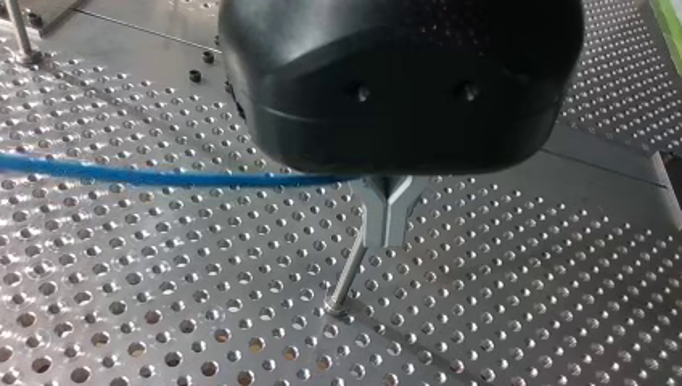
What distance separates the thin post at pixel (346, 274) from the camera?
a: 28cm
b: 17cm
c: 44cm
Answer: a
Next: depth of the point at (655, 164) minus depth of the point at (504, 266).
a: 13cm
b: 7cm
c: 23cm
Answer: a
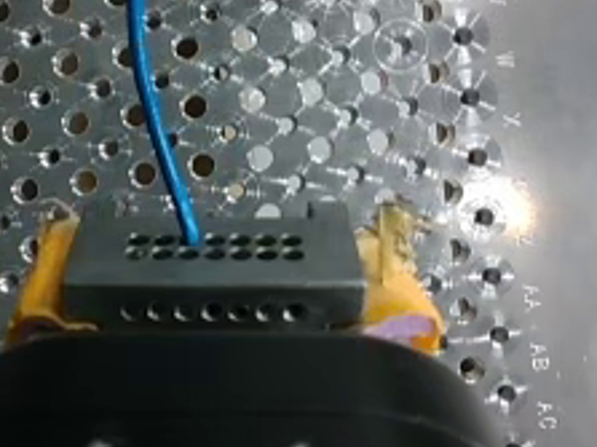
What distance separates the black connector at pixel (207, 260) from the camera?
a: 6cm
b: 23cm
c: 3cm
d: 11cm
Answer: d
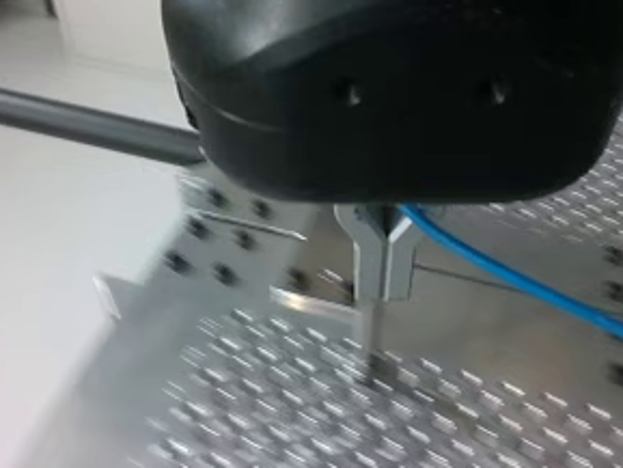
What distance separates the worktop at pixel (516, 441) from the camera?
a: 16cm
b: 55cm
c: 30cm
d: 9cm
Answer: c
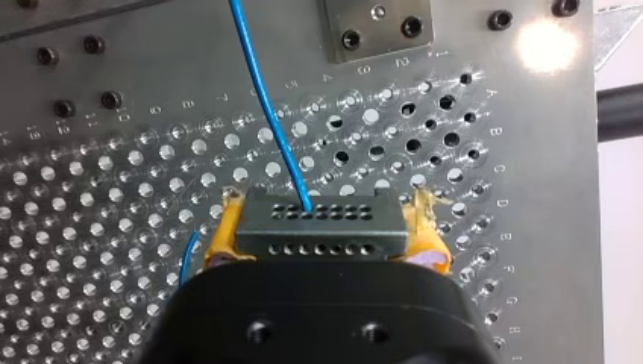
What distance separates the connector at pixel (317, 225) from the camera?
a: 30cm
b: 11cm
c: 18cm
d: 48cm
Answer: b
